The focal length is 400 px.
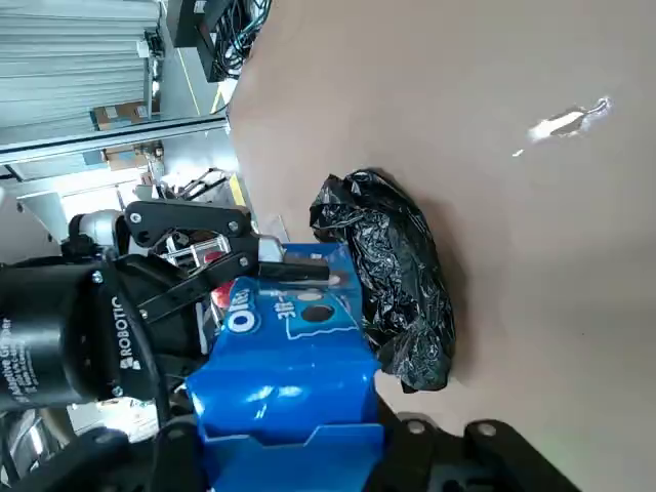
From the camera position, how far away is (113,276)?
0.606 ft

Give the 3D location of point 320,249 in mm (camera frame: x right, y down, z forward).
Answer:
(-5, 1, 206)

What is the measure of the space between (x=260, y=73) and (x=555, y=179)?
2.517 feet

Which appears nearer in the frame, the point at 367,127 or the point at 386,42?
the point at 386,42

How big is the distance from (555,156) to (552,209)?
0.057 m

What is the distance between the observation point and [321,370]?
0.104 meters

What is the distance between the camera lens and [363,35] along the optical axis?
605 mm

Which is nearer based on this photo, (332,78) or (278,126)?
(332,78)

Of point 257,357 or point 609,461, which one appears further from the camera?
point 609,461

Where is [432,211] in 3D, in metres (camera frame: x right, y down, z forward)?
(0.152, -0.053, 0.586)

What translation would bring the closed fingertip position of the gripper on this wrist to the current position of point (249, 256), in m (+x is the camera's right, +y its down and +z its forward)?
(-0.028, -0.050, 0.029)

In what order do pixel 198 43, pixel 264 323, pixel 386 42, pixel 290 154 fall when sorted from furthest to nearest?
pixel 198 43
pixel 290 154
pixel 386 42
pixel 264 323

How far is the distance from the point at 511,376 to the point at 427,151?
332 mm

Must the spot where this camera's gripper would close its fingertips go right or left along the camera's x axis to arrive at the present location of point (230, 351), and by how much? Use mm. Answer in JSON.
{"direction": "left", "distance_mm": 19}

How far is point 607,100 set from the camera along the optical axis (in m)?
0.353

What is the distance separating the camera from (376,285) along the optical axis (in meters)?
0.744

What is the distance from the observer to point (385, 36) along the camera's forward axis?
0.565 metres

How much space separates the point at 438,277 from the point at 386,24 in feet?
1.208

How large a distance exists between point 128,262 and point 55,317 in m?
0.041

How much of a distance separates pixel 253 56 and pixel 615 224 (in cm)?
88.2

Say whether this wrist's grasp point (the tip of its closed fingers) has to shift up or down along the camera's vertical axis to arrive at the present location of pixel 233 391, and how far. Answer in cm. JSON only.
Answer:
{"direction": "up", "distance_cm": 1.8}

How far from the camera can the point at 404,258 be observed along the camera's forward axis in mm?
598

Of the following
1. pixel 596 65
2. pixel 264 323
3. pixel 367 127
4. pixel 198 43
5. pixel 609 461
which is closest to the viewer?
pixel 264 323

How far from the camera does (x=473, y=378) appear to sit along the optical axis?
608mm

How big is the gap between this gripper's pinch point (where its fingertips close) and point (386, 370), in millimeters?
571

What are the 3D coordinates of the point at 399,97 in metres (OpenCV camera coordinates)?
(0.102, -0.219, 0.577)

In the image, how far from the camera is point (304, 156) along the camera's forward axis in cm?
88.5
